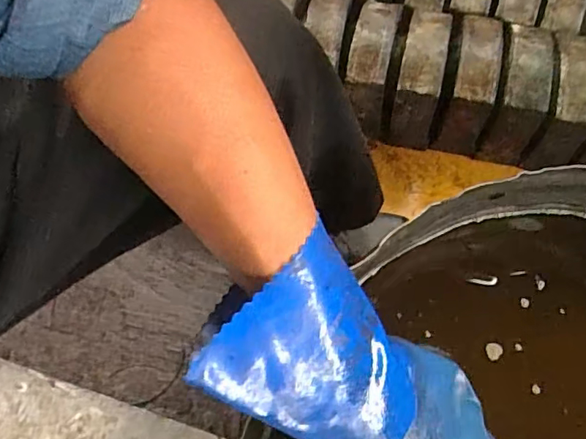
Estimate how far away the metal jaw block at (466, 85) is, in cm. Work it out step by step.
Endpoints: (488, 18), (455, 153)
Physical size ≈ 21.7 cm
Size in pixels = √((488 − 455)² + (153 − 18)²) = 139 px
Focal length ≈ 540 px
Distance from the camera = focal length × physical size ÷ size in pixels = 540 × 21.7 ÷ 139 = 84.3 cm
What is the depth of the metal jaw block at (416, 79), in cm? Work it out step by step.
Endpoints: (433, 11), (407, 147)
Physical size ≈ 21.9 cm
Size in pixels = √((433 − 407)² + (147 − 11)²) = 138 px
Distance from the camera = focal length × physical size ÷ size in pixels = 540 × 21.9 ÷ 138 = 85.7 cm
